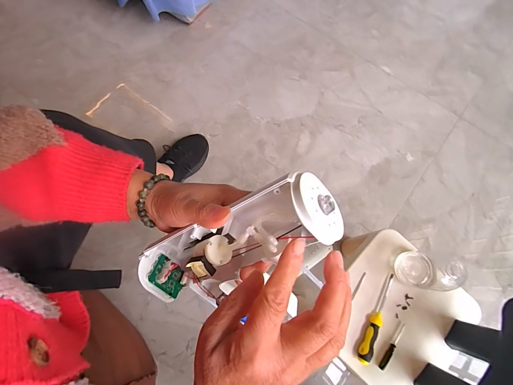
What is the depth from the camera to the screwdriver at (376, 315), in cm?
49.5
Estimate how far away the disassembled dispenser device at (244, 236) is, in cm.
25.7
